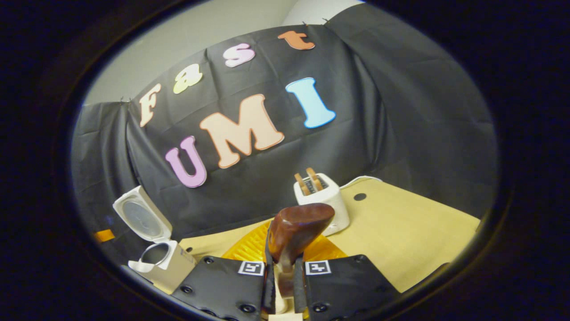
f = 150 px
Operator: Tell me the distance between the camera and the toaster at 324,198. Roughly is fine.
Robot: 349 millimeters.
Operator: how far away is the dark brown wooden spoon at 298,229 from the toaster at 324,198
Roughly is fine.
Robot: 309 millimeters.
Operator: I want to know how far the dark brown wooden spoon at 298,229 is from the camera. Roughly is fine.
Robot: 61 millimeters.
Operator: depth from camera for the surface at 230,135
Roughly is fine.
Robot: 664 millimeters.
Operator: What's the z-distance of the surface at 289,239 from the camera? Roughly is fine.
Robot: 64 millimeters.
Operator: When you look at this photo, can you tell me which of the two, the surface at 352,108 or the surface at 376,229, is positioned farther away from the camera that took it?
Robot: The surface at 352,108.
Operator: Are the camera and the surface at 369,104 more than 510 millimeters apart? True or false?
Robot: True.
